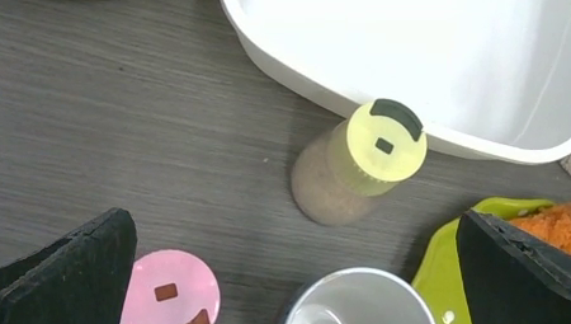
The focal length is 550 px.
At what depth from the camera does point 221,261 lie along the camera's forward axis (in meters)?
0.364

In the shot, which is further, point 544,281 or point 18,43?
point 18,43

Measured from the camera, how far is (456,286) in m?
0.383

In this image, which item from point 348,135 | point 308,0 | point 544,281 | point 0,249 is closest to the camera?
point 544,281

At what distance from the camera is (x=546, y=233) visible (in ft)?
1.241

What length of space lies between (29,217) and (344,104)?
20.7 cm

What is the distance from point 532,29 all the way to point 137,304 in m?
0.392

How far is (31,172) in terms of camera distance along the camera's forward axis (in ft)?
1.161

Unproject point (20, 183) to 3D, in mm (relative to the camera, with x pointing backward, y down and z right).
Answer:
(-351, 13, -165)

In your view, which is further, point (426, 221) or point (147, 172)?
point (426, 221)

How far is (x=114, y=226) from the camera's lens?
0.442ft

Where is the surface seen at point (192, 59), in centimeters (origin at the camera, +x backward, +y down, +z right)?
(-39.6, -7.4, -6.6)

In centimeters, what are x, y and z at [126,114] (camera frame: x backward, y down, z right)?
(-37.6, -3.2, -10.7)

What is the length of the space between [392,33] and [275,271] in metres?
0.210

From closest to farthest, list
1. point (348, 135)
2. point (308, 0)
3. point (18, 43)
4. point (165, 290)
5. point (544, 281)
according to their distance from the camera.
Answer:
point (544, 281) < point (165, 290) < point (348, 135) < point (18, 43) < point (308, 0)

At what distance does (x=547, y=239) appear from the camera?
37.8 cm

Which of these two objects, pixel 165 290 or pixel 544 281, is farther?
pixel 165 290

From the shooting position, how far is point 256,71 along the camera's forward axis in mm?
404

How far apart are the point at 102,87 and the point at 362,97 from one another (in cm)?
17.8

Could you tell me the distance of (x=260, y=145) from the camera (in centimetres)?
39.0

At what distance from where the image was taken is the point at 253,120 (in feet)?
1.292

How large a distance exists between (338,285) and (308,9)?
223 millimetres

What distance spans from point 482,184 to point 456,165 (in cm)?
2.6
